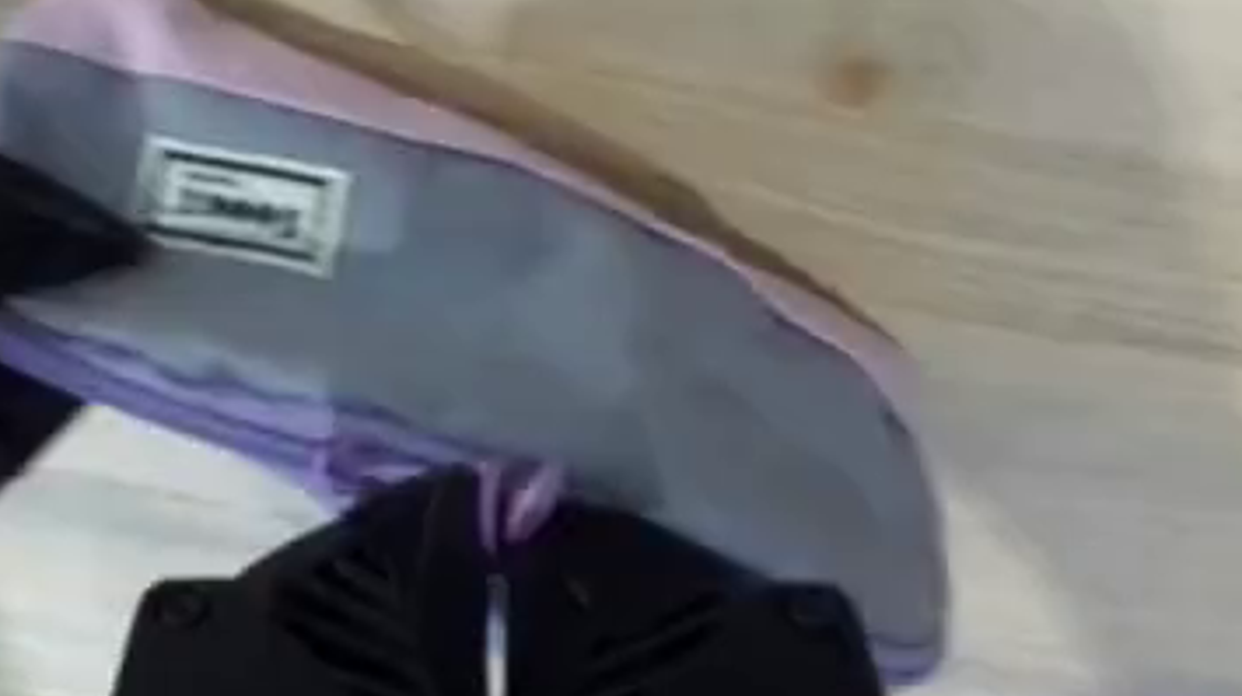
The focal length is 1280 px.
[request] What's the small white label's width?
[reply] 2.0 centimetres.
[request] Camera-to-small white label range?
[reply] 23.9 centimetres.
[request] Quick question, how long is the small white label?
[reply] 3.8 centimetres.
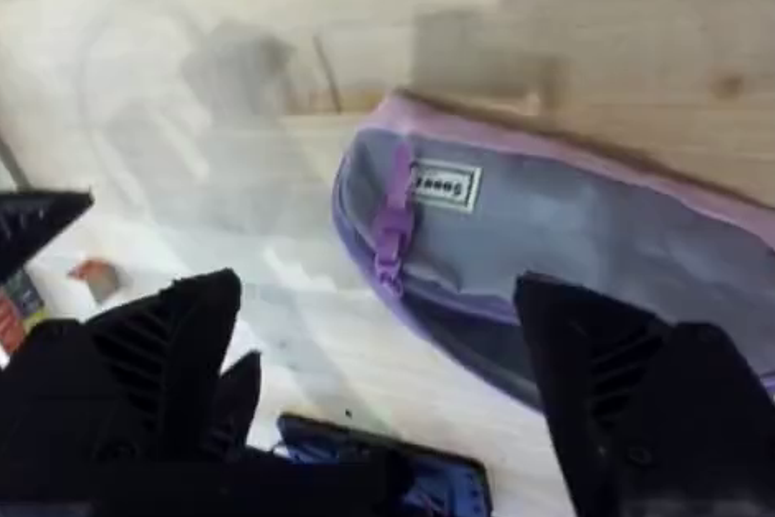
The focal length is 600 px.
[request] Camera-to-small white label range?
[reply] 27.9 centimetres.
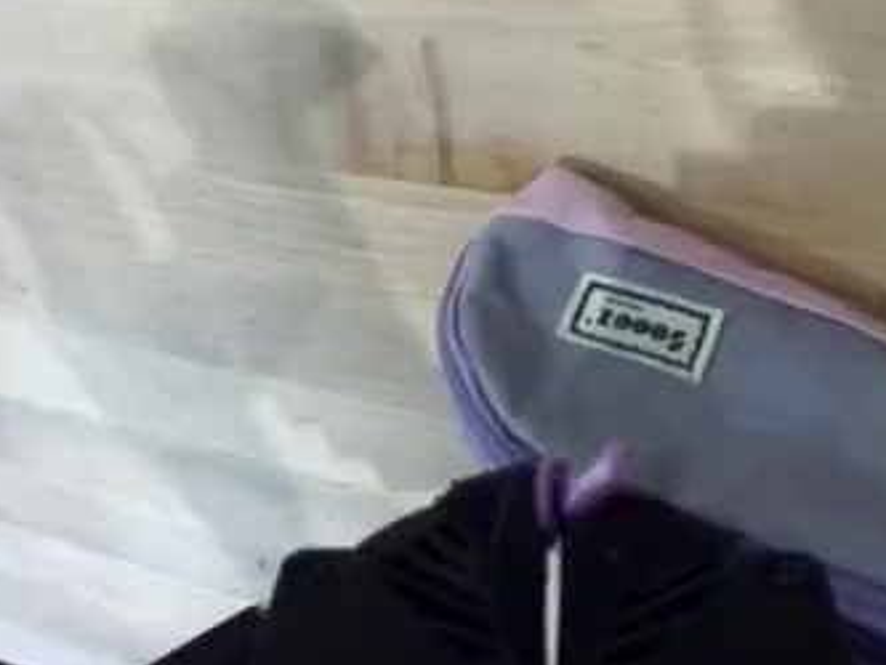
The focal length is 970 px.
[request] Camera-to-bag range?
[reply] 23.3 centimetres.
